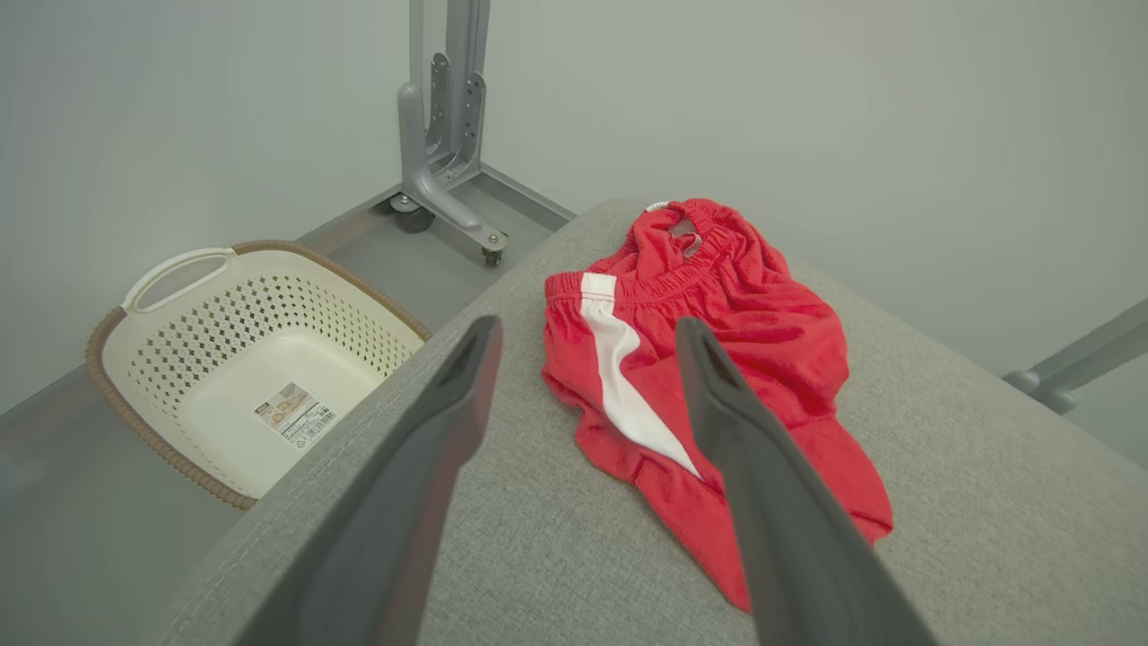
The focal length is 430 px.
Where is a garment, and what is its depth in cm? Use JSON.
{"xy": [778, 347], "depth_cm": 23.8}
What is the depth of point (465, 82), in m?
0.740
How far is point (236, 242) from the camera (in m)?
0.530
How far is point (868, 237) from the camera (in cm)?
59.6
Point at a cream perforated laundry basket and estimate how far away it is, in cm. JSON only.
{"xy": [241, 358], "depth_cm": 53.7}
